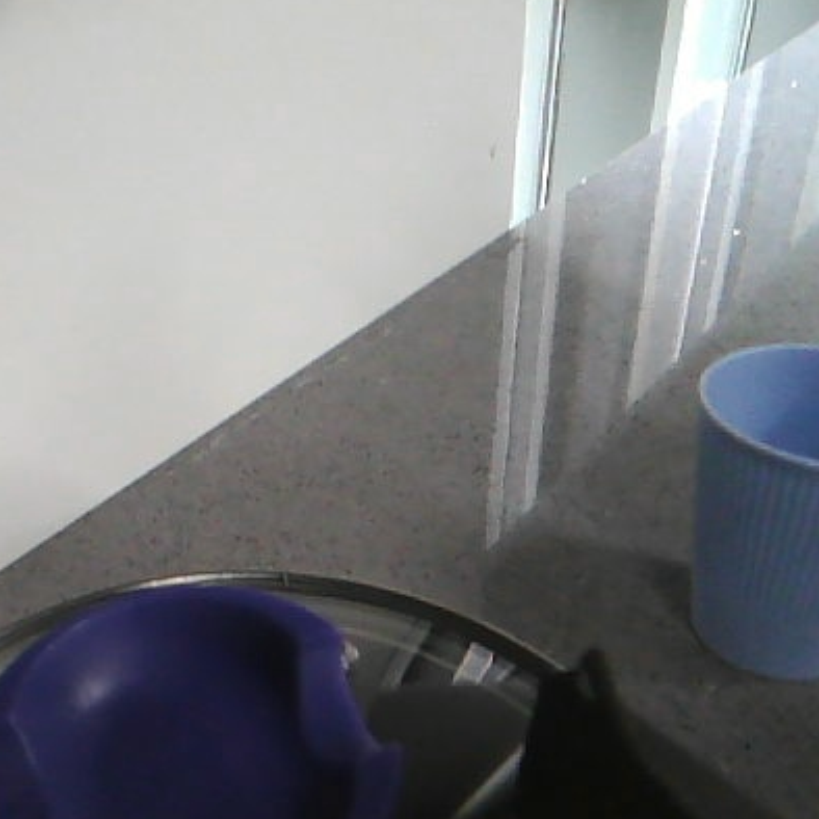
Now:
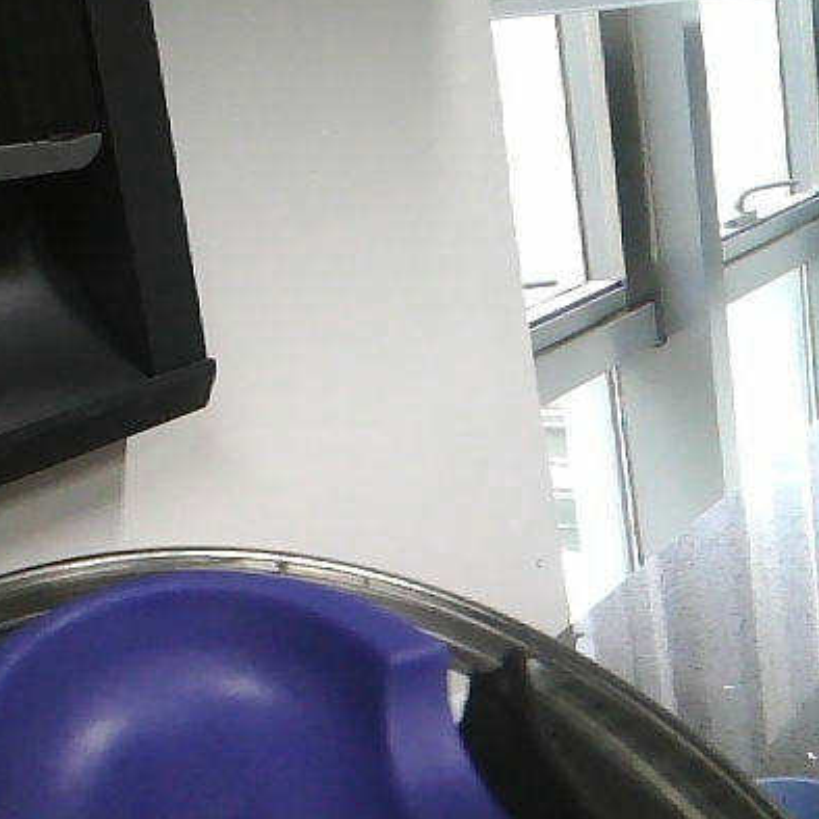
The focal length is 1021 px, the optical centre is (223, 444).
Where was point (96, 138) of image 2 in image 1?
out of view
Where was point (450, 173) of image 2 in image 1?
out of view
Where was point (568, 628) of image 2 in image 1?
[507, 234]
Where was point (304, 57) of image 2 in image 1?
out of view
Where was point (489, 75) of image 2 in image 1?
out of view
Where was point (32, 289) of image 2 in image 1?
out of view
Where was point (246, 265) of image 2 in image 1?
out of view
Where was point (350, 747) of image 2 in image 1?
moved
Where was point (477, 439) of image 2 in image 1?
out of view
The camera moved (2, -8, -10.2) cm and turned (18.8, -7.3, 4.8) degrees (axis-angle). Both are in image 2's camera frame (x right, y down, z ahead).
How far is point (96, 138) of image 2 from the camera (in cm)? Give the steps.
In image 1: out of view, so can't triangulate
Estimated depth ≈ 42.1 cm
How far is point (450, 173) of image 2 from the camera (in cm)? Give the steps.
In image 1: out of view, so can't triangulate
Estimated depth ≈ 68.7 cm
